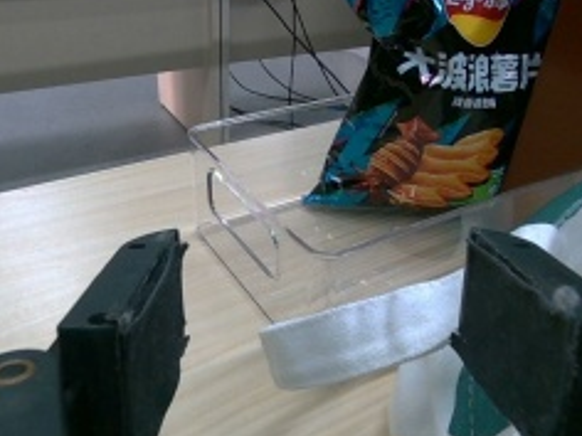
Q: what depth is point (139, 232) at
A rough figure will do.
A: Roughly 15 inches.
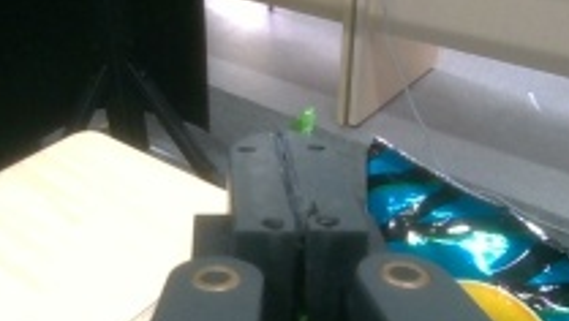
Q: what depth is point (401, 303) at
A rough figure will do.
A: Roughly 3 inches.
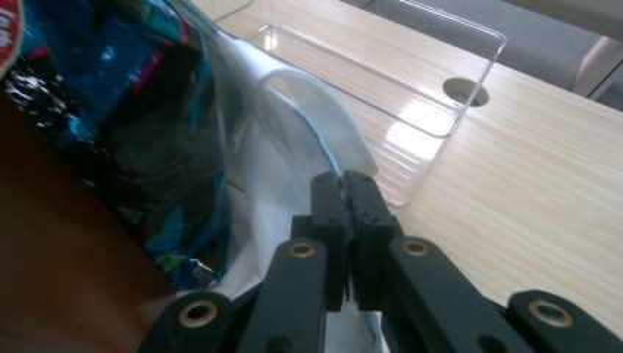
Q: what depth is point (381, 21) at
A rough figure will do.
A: Roughly 17 inches.
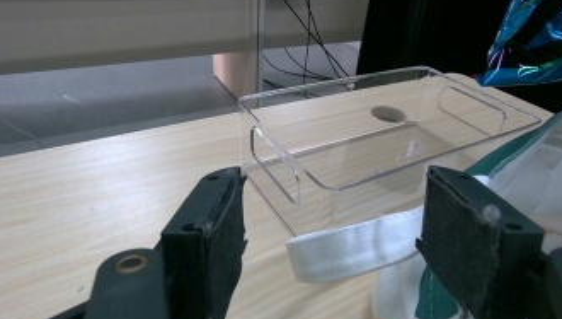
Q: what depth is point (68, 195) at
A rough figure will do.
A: Roughly 13 inches.
